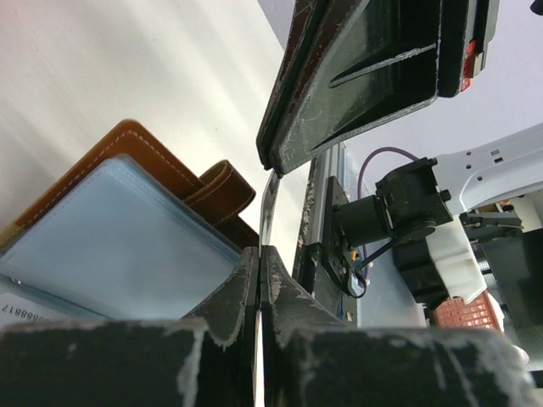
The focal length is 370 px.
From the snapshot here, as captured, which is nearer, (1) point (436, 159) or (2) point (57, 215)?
(2) point (57, 215)

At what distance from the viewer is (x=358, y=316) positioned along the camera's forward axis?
0.48 metres

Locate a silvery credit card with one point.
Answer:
(265, 212)

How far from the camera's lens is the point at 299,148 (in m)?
0.14

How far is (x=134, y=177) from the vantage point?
0.446 feet

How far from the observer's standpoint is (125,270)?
15.2cm

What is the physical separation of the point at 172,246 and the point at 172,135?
0.421ft

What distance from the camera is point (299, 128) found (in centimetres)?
13.3

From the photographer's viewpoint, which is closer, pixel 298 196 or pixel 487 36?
pixel 487 36

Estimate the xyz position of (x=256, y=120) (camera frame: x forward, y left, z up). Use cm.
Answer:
(40.6, 1.7, 9.2)

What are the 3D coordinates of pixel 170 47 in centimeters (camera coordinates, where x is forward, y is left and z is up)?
(29.9, 8.3, 12.9)

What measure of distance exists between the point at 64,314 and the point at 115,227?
0.134 ft

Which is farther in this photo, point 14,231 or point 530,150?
point 530,150

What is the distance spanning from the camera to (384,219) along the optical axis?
0.48 m

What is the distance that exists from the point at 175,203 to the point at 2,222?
2.71 inches

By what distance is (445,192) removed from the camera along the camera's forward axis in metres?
0.43

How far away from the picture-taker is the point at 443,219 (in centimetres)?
44.2

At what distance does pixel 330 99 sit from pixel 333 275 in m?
0.33
